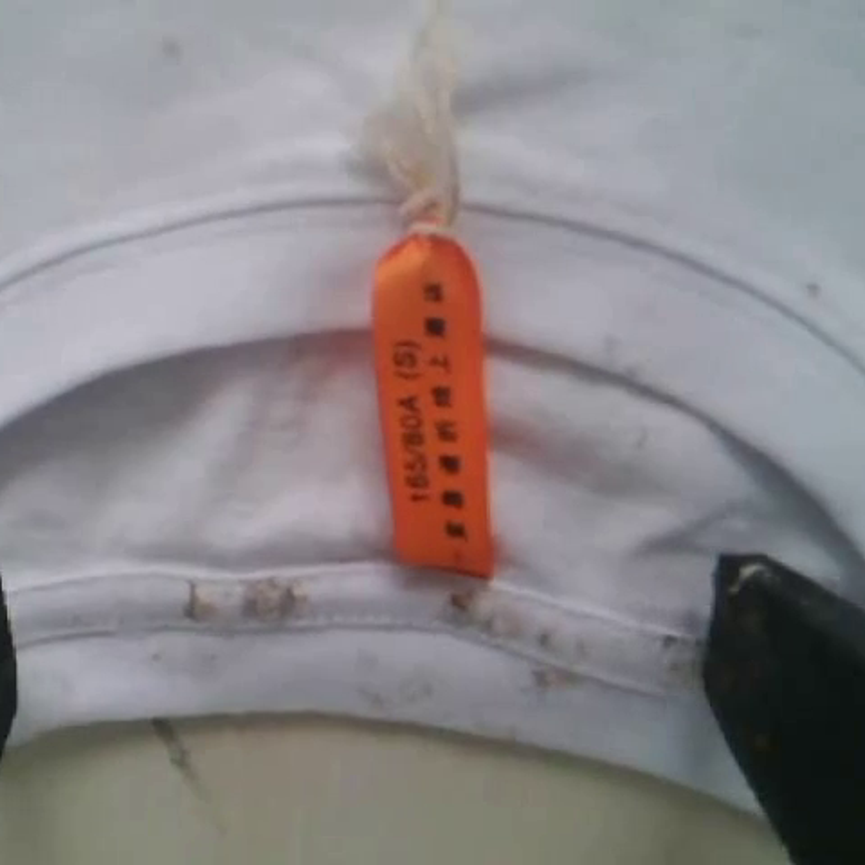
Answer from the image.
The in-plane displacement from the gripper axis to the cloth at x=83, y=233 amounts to 39 mm to the left and 49 mm up.
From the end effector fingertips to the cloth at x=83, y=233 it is 67 mm.
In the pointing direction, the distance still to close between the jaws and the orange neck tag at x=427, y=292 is 13 mm.
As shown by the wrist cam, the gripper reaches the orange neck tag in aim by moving up.
